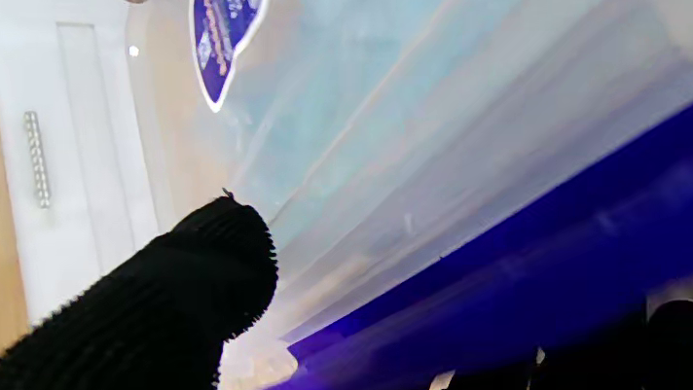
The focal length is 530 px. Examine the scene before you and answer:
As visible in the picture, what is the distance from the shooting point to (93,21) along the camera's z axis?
1.638 feet

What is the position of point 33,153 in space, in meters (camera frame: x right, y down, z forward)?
(-0.237, -0.030, 0.447)

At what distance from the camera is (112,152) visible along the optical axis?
0.47 metres

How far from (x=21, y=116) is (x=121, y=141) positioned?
0.07 meters

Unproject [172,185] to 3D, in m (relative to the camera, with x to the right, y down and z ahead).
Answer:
(-0.140, -0.006, 0.463)

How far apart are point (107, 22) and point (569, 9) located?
465mm

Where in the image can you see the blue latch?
[548,265]

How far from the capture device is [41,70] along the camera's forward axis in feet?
1.55

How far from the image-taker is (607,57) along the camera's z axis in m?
0.12

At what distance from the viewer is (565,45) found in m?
0.13

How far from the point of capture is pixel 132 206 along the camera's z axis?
457mm

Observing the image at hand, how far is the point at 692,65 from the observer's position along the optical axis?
0.10 meters

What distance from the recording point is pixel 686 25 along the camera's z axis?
10.6 cm
